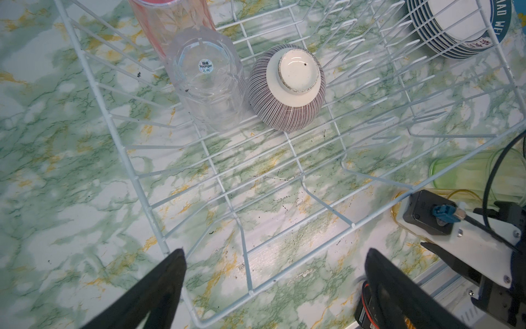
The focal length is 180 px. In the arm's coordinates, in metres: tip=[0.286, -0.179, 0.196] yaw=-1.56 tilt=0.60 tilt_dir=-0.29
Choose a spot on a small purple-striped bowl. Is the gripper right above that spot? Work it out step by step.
Small purple-striped bowl: pixel (285, 85)
Going straight down, the gripper lands at: (247, 202)
Offset right in the image ≈ 0.035 m
Offset up in the image ≈ 0.134 m
Image right, in the arm's axes = (cos(yaw), sin(yaw)) = (cos(-1.56), sin(-1.56)) = (0.011, -1.000)
Image up, in the arm's axes = (-sin(yaw), cos(yaw)) = (1.000, 0.011)
Move = offset right × image right + offset up × image up = 0.035 × (0.011, -1.000) + 0.134 × (1.000, 0.011) = (0.134, -0.034) m
New position = tip + move = (0.286, -0.179) + (0.134, -0.034) = (0.420, -0.213) m
Length of the move = √(0.134² + (-0.034)²) = 0.138 m
Lined up (within 0.02 m)? 0.138 ≥ 0.02, so no
